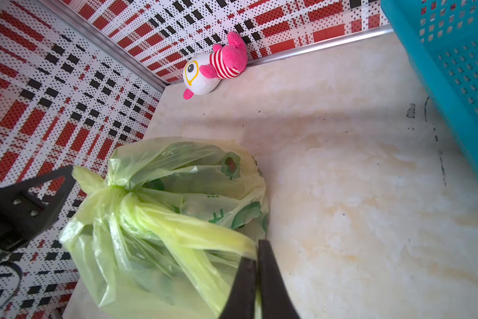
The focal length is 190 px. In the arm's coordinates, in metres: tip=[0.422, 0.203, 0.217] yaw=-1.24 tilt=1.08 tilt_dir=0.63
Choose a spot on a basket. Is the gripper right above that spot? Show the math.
Basket: pixel (458, 25)
Where the gripper would land: (332, 267)
Gap right in the picture ≈ 0.228 m
Gap up in the picture ≈ 0.269 m
Picture right, in the arm's axes = (cos(yaw), sin(yaw)) = (cos(-1.24), sin(-1.24)) = (0.325, -0.946)
Picture up, in the arm's axes = (-sin(yaw), cos(yaw)) = (0.946, 0.325)
Move = gap right * picture right + gap up * picture up = 0.228 * (0.325, -0.946) + 0.269 * (0.946, 0.325) = (0.329, -0.128) m
New position = tip + move = (0.422, 0.203) + (0.329, -0.128) = (0.751, 0.075) m
Length of the move = sqrt(0.329^2 + (-0.128)^2) = 0.353 m
Lined up (within 0.02 m)? 0.353 >= 0.02, so no
